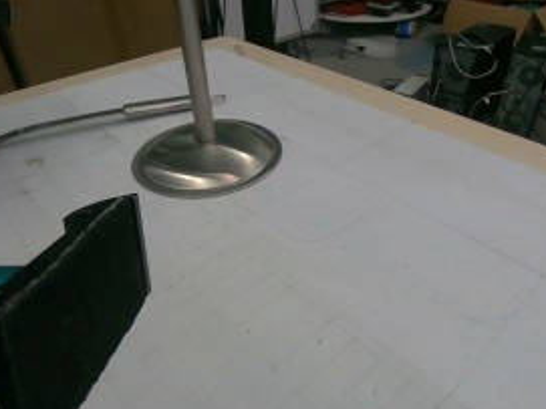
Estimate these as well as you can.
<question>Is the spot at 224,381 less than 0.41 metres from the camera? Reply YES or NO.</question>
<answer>YES.</answer>
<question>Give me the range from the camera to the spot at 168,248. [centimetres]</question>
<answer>Close to 34.2 centimetres.</answer>
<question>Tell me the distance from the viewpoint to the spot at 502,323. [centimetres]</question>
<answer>Close to 26.4 centimetres.</answer>
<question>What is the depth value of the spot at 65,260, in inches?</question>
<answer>Roughly 2.6 inches from the viewpoint.</answer>
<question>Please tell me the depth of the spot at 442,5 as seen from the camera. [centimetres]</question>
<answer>Depth: 285.9 centimetres.</answer>
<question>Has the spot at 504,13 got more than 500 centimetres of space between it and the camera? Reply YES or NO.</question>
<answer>NO.</answer>
